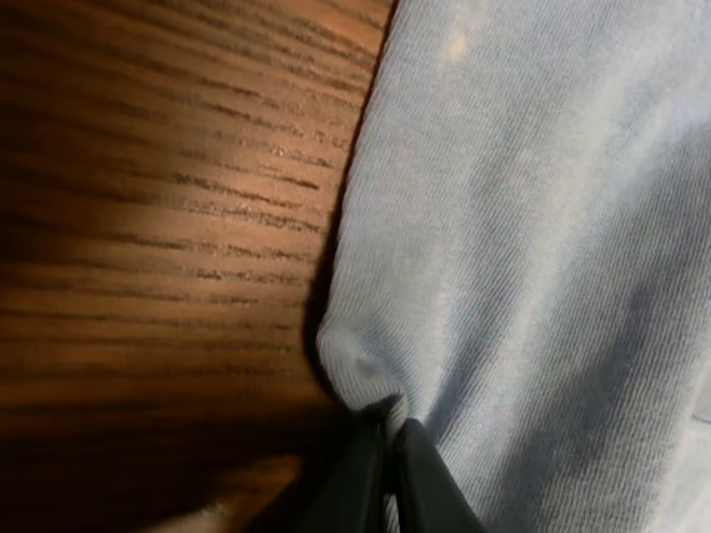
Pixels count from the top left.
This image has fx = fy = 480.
**Question:** What's the z-distance of point column 248, row 348 from the camera? No need to be exact.
**Answer:** It's 8 cm away.

**Question:** Where along the depth axis is point column 246, row 307, counting from the camera? No need to be exact.
**Answer:** I'd estimate 8 cm.

**Question:** Tell me the distance from the viewpoint to point column 575, row 418. No need to be exact.
**Answer:** That's 12 cm.

**Question:** What's the distance from my viewpoint to point column 67, row 196? No need to be exact.
**Answer:** Depth: 7 cm.

**Question:** Next, the distance between point column 246, row 307 and point column 575, row 418. No need to be exact.
**Answer:** The distance is about 9 cm.

**Question:** Is point column 376, row 304 nearer the camera than point column 622, row 404 is? Reply YES or NO.
**Answer:** YES

**Question:** Taking depth into account, what's the distance between point column 248, row 348 and point column 67, row 196? No need to be exact.
**Answer:** 4 cm

